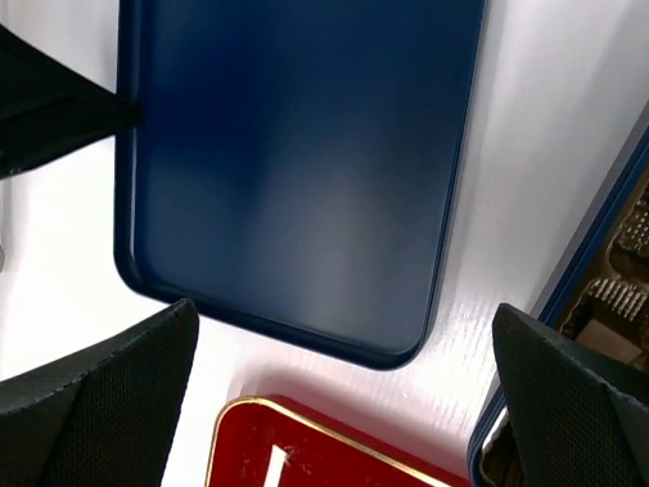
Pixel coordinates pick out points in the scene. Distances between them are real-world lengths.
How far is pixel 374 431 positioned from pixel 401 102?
15.8 cm

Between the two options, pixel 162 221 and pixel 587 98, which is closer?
pixel 587 98

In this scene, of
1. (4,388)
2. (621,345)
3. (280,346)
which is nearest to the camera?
(4,388)

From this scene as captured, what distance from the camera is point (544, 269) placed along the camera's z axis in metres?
0.202

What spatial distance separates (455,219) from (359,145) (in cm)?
5.5

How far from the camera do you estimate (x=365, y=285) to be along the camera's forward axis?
0.238 meters

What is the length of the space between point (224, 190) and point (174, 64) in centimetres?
7.1

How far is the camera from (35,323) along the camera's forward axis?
35.2cm

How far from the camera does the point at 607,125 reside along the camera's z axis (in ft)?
0.603

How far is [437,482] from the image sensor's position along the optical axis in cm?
21.4

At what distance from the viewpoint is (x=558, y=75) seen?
0.189 m

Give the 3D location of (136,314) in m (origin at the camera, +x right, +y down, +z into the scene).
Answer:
(-0.112, 0.043, 0.308)

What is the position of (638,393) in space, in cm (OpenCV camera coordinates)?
(5.0, 2.4, 7.7)

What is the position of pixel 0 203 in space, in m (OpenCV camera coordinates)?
(-0.217, -0.027, 0.348)

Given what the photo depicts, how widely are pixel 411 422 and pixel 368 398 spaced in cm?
2.4

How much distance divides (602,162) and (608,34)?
4.7 cm

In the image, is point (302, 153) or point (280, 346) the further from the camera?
point (280, 346)

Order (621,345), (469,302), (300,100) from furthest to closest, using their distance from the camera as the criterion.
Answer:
(300,100) > (469,302) > (621,345)

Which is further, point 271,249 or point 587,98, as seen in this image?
point 271,249

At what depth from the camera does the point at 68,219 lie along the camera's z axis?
321mm

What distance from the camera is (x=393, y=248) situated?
0.228 meters

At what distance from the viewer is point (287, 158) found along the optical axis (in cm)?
24.6

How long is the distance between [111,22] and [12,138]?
9.5cm
